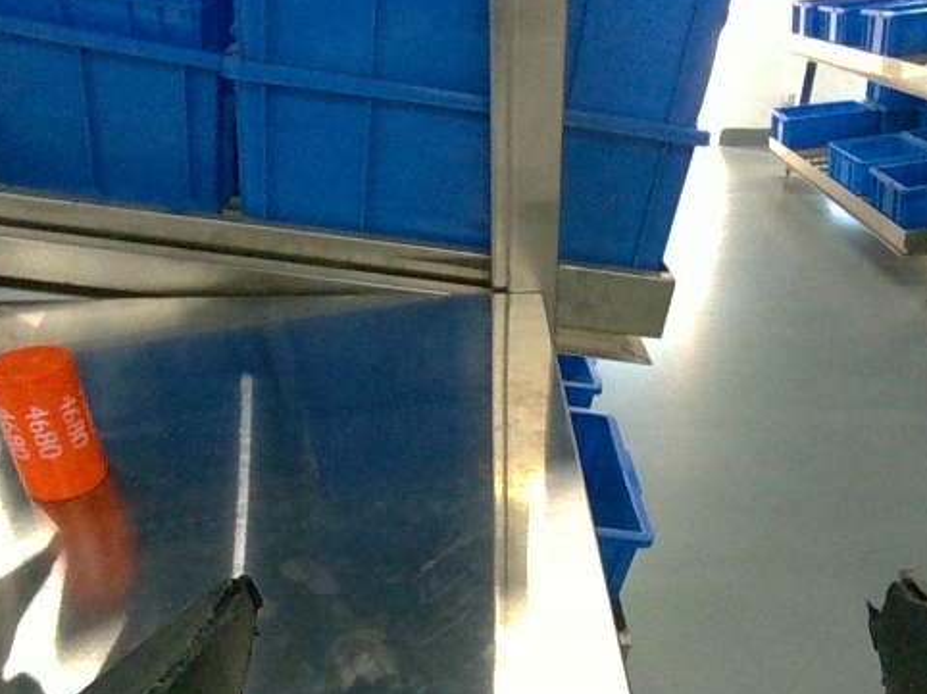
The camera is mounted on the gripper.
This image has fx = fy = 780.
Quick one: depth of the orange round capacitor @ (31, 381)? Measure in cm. 43.2
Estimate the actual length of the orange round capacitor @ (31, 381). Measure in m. 0.093
